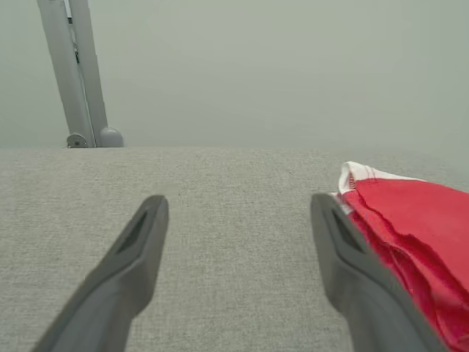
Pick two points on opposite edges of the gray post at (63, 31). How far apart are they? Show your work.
Actual size: about 7.6 cm
Edges: (45, 35), (91, 26)
Size in the image = sqrt((91 - 45)^2 + (35 - 26)^2) = 47 px
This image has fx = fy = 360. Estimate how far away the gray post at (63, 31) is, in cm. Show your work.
Depth = focal length * actual size / size in the image = 360 * 7.6 / 47 = 58.2 cm
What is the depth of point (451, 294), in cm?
16.6
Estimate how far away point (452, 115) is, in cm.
70.9
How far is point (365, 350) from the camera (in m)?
0.070
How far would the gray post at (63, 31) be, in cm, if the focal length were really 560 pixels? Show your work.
Depth = focal length * actual size / size in the image = 560 * 7.6 / 47 = 90.6 cm
